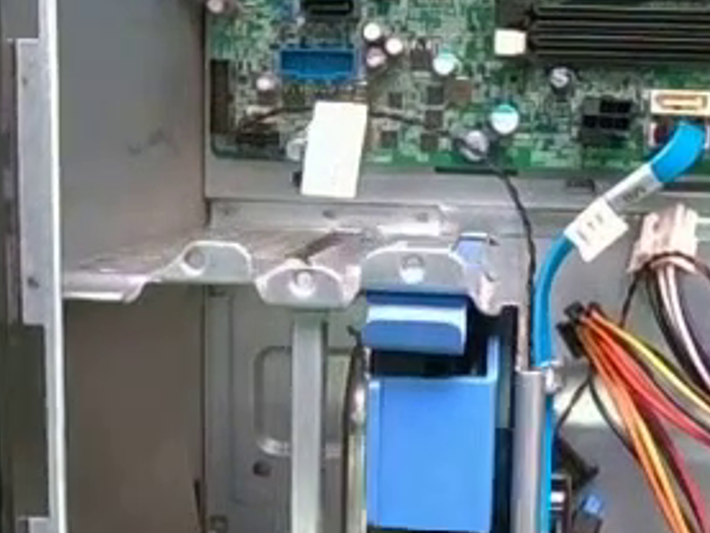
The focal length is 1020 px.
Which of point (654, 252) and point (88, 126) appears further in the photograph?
point (654, 252)

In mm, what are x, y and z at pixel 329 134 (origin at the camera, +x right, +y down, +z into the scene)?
(-6, -32, 247)

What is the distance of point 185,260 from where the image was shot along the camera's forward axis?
0.562 ft

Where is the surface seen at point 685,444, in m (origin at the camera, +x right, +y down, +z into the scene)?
(0.101, 0.054, 0.301)

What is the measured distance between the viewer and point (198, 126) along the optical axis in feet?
1.024

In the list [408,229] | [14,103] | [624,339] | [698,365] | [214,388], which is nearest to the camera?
[14,103]

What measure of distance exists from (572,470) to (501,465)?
0.150 meters

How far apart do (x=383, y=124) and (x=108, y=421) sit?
0.116 m

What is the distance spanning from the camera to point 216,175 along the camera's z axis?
31.9 cm

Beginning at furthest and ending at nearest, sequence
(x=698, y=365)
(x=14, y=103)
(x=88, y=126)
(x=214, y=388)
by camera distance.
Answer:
(x=214, y=388)
(x=698, y=365)
(x=88, y=126)
(x=14, y=103)

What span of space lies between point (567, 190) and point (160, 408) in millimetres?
136

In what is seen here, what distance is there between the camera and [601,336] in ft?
0.869

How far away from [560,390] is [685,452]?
4.3cm

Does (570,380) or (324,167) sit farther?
(570,380)

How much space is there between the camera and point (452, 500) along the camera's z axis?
0.553 feet

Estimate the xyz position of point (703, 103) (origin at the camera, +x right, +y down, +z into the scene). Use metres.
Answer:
(0.099, -0.046, 0.280)

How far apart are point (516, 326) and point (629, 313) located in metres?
0.143

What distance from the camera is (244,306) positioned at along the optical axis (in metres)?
0.330

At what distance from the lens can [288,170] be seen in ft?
1.035

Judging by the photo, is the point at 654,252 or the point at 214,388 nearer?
the point at 654,252

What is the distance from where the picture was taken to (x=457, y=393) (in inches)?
6.56

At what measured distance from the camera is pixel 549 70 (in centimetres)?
29.2
